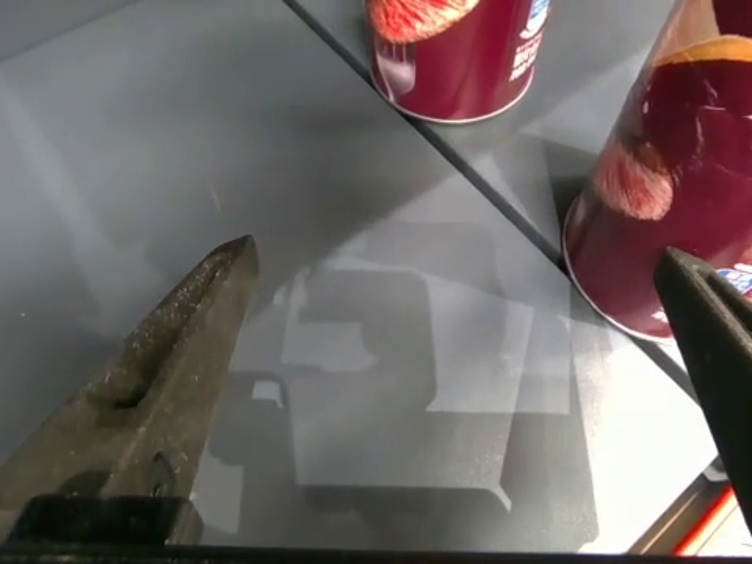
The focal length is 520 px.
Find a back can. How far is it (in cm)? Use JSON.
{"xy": [453, 57], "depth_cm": 17.4}
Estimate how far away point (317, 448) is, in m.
0.147
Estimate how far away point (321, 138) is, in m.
0.198
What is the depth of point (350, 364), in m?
0.159
